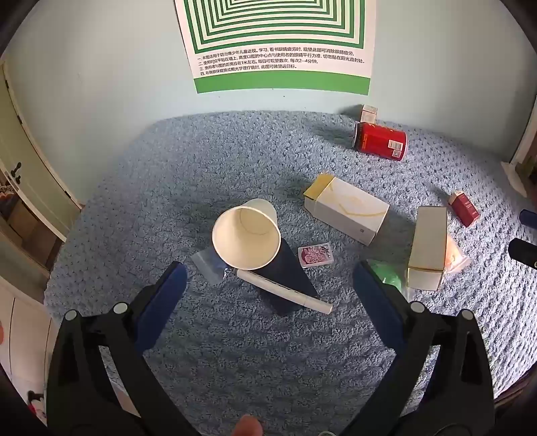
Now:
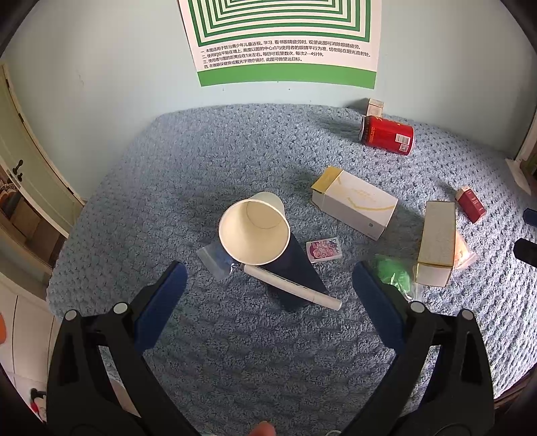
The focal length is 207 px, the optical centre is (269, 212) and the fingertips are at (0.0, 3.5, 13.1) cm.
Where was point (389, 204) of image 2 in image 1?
[380, 209]
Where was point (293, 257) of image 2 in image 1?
[285, 262]
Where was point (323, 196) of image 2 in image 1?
[315, 202]
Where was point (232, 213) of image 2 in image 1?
[225, 219]
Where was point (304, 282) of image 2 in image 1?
[296, 287]
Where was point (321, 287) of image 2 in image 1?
[313, 292]
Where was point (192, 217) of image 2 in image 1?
[187, 223]
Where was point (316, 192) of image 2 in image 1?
[308, 198]
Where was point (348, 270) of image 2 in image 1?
[339, 275]
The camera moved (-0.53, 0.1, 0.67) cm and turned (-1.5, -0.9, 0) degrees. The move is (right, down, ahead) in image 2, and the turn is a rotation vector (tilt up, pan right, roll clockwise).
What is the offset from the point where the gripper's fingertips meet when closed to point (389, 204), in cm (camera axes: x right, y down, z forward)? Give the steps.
Match in image 1: (380, 209)
Lens distortion: too large to triangulate
Depth by eye ≈ 24.7 cm
Right of the camera ≈ 16.3 cm
Down from the camera ≈ -1.1 cm
Offset = (right, down, depth) − fingertips = (16.3, -1.1, 24.7) − (0.0, 3.5, 13.1) = (16.3, -4.6, 11.6) cm
Would the fingertips close on that exact spot? no
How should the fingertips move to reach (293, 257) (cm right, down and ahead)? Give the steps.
Match in image 1: (285, 262)
Lens distortion: small
With the camera's turn undone = (285, 262) rotated by (1.5, 0.9, 0) degrees = (288, 256)
Shift in x = 288 − 293 = -5 px, too small to triangulate
Depth by eye ≈ 23.9 cm
Right of the camera ≈ 2.9 cm
Down from the camera ≈ 5.3 cm
Offset = (right, down, depth) − fingertips = (2.9, 5.3, 23.9) − (0.0, 3.5, 13.1) = (2.9, 1.8, 10.8) cm
Would the fingertips close on that exact spot? no
